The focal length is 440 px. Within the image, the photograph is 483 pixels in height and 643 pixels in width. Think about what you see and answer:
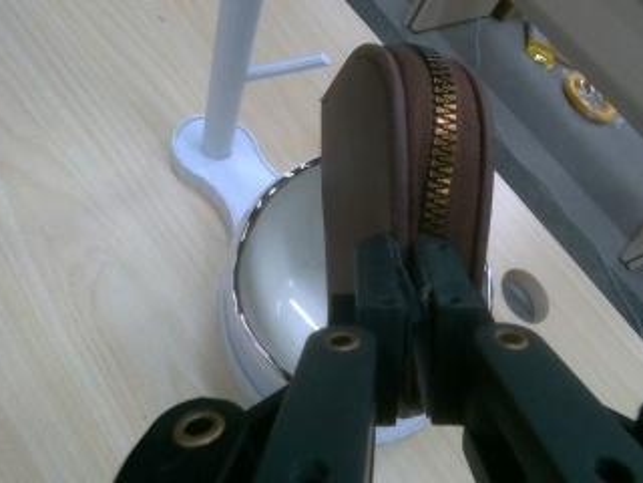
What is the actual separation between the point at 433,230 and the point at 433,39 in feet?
6.08

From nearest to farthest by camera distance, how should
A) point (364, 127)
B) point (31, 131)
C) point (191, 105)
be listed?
point (364, 127), point (31, 131), point (191, 105)

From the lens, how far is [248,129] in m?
0.35

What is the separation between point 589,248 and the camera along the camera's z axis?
4.792ft

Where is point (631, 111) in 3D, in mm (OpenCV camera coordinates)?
(960, -401, 1260)

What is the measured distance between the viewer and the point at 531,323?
1.140 ft

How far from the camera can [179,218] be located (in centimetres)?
29.3

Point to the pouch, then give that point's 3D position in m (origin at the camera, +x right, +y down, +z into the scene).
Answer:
(408, 129), at (0.023, -0.029, 0.111)

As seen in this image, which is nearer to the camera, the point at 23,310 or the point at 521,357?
the point at 521,357

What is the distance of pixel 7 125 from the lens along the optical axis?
28.6cm

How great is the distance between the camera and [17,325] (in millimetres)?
237

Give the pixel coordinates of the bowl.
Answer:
(282, 272)

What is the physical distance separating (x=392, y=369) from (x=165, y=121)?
0.30m

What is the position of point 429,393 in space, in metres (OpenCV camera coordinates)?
(0.020, 0.028, 0.078)

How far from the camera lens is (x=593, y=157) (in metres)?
1.74

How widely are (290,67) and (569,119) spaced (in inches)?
77.59

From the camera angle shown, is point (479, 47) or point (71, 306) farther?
point (479, 47)

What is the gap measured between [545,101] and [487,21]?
0.49 metres

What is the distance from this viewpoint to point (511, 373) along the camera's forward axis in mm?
60
